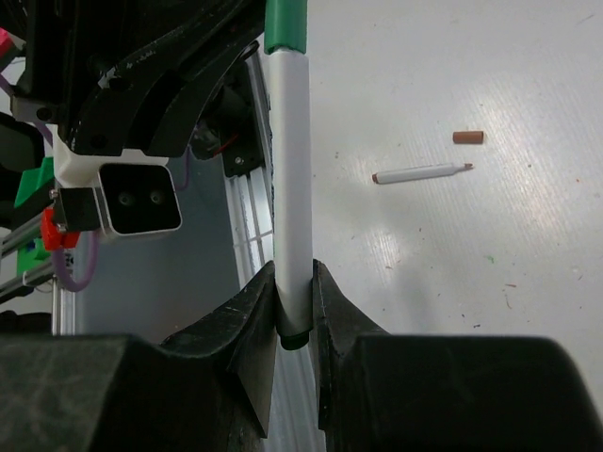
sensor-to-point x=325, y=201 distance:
0.489 metres
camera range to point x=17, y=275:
0.856 metres
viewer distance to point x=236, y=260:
0.541 metres
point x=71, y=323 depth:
0.722 metres
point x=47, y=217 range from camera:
0.205 metres
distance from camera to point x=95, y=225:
0.197 metres
